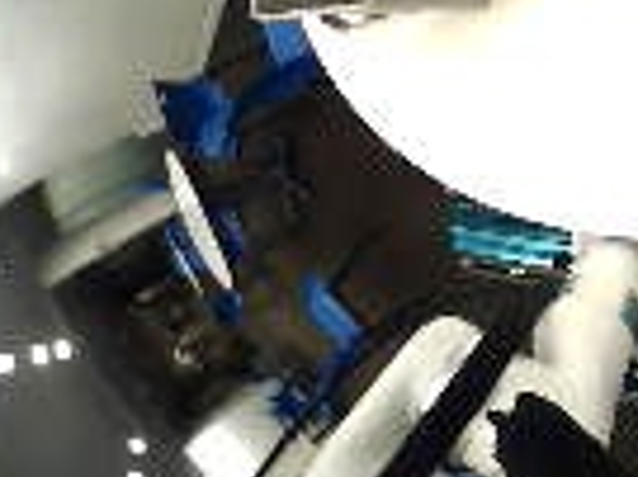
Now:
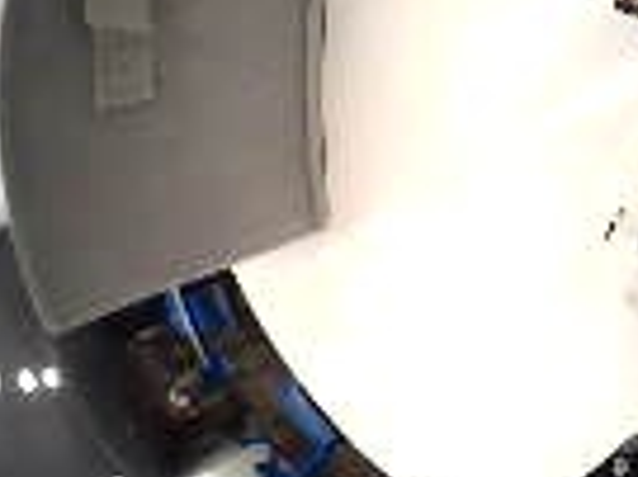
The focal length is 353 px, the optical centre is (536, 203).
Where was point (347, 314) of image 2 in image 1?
[491, 58]
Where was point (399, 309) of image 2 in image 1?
[537, 35]
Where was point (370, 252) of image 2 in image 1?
[522, 9]
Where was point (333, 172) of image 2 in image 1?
out of view
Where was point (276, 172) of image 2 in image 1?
out of view
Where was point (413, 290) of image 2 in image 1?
[548, 20]
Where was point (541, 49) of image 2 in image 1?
out of view
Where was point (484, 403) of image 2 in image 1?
[582, 72]
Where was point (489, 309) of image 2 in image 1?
[590, 15]
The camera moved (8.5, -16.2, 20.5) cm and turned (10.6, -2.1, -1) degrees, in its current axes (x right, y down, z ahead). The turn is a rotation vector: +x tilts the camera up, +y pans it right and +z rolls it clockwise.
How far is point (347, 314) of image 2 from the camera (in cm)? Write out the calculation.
Same point in image 1: (491, 58)
Lens distortion: too large to triangulate
Estimated depth ≈ 20.2 cm
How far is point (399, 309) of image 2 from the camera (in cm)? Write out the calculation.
Same point in image 1: (537, 35)
Lens distortion: too large to triangulate
Estimated depth ≈ 16.8 cm
